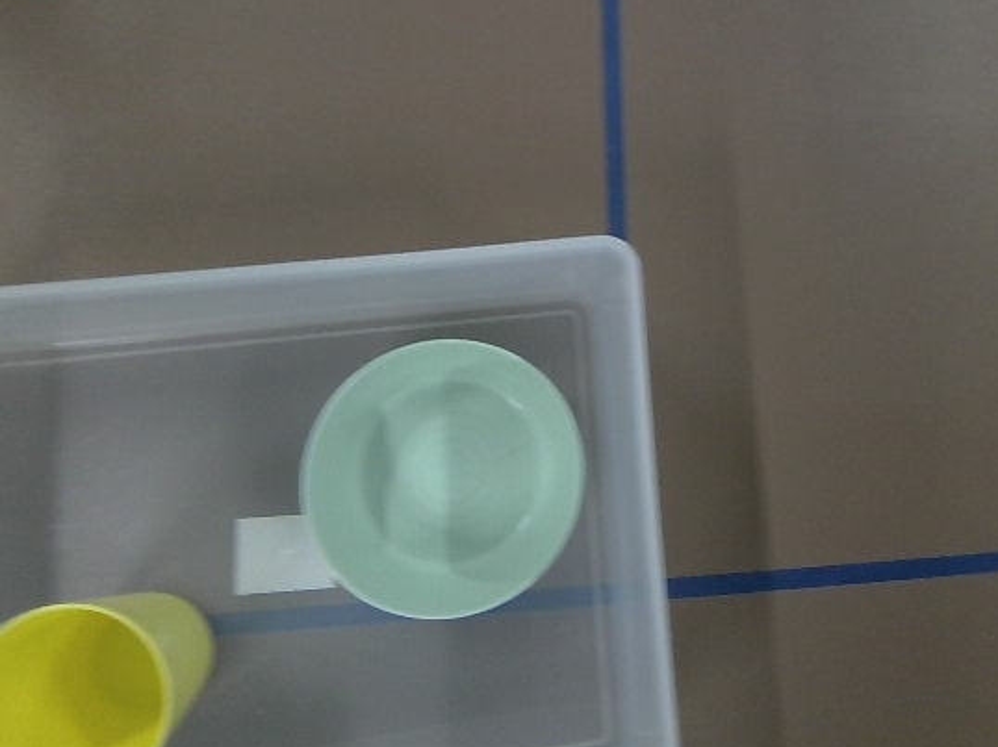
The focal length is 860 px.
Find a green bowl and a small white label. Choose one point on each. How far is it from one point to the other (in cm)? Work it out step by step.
Green bowl: pixel (442, 468), depth ≈ 41.7 cm
Small white label: pixel (279, 557), depth ≈ 40.4 cm
Gap across the image ≈ 8.4 cm
Depth gap = 41.7 − 40.4 = 1.3 cm
Total distance = √(gap across the image² + depth gap²) = √(8.4² + 1.3²) = 8.5 cm
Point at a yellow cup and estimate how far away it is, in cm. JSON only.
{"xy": [101, 677], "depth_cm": 38.4}
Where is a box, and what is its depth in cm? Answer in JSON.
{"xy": [162, 395], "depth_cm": 40.8}
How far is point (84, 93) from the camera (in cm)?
42.2
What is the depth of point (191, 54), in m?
0.430
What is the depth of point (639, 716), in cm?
36.9
